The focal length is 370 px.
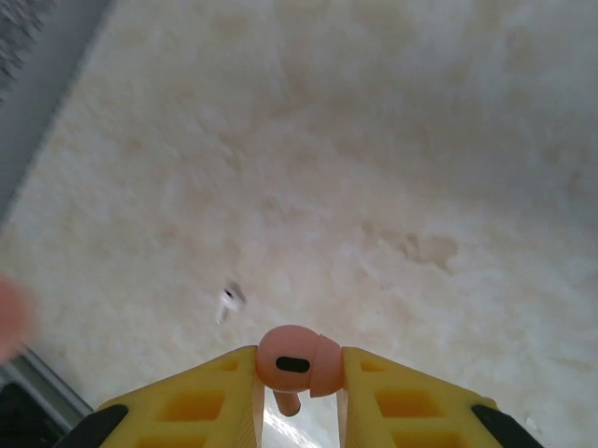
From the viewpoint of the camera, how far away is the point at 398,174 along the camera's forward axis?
0.305 m

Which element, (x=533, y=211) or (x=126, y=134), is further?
(x=126, y=134)

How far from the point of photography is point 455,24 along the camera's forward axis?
1.030 ft

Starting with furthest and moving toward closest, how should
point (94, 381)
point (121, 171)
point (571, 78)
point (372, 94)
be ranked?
point (121, 171) > point (94, 381) > point (372, 94) > point (571, 78)

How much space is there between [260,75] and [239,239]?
0.174 meters

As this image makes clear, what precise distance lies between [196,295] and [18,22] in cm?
45.6

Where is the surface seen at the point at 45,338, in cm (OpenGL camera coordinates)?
(-29.2, -12.7, -41.8)

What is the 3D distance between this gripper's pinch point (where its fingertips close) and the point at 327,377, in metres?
0.015

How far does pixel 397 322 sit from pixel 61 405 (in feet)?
1.188

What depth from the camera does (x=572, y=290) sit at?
0.243m

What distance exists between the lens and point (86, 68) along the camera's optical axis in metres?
0.500

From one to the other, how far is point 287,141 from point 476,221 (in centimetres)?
18.2

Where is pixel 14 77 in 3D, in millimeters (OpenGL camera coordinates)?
(-393, 208, -502)

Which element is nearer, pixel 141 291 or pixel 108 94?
pixel 141 291

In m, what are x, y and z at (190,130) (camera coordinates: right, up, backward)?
(-0.120, 0.107, -0.402)

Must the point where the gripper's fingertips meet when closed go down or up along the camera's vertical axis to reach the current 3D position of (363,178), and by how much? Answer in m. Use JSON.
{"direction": "up", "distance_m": 0.078}

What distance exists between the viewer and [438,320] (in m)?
0.270

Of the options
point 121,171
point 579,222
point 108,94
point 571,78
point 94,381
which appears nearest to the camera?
point 579,222

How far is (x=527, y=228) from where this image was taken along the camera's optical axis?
0.856ft

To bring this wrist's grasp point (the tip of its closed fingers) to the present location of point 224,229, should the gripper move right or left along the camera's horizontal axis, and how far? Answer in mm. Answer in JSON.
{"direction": "left", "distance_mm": 73}

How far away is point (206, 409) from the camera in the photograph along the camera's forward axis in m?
0.071

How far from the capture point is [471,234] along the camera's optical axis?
274mm

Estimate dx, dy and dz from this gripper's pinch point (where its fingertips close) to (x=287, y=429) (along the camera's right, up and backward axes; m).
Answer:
(-0.010, -0.127, -0.200)

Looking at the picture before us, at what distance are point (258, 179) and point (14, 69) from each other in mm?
416

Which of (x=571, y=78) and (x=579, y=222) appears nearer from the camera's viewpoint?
(x=579, y=222)

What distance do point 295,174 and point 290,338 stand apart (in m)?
0.271

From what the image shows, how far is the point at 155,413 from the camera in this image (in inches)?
2.42
